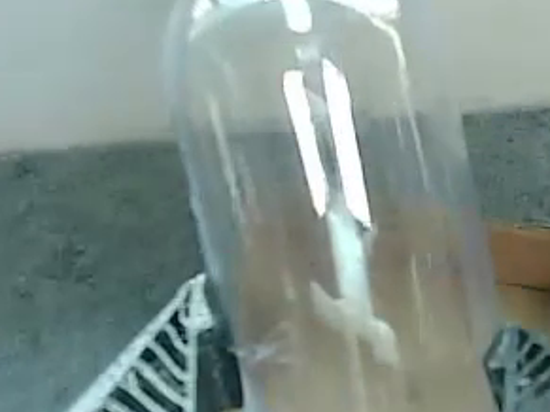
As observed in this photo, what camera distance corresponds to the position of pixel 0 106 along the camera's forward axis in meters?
0.453

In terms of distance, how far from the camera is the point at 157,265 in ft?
1.368

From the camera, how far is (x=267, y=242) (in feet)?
0.453

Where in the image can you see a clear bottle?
(324, 257)

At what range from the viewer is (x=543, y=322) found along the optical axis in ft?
1.113

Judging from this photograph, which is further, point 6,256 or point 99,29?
point 6,256

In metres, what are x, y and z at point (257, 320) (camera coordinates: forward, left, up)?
(0.139, 0.003, -0.018)

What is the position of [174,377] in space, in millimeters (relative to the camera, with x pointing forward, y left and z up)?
(126, 14, -24)

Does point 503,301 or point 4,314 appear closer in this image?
point 503,301

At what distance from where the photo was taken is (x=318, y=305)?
0.137m

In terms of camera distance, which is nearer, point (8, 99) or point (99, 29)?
point (99, 29)

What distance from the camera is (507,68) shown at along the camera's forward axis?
378mm

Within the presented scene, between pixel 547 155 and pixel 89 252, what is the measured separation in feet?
0.738

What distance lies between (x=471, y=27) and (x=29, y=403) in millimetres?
253

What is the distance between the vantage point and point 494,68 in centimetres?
37.9

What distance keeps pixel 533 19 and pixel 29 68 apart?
23.8cm

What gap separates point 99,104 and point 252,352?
323mm

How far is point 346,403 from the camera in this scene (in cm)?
13.8
